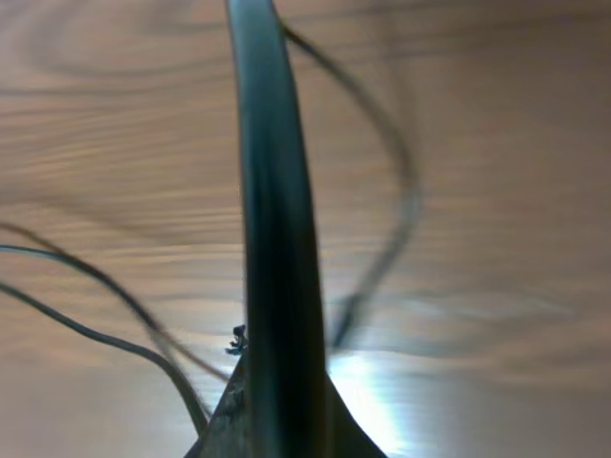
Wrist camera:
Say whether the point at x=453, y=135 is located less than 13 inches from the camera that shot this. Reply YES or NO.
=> YES
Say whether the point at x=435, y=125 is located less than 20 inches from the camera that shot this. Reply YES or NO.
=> YES
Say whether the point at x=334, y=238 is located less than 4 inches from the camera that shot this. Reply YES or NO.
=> NO
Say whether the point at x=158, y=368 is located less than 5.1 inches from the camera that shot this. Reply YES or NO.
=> NO
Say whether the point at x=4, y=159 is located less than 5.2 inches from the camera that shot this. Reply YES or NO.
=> NO
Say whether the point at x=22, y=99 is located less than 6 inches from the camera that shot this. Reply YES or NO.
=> NO
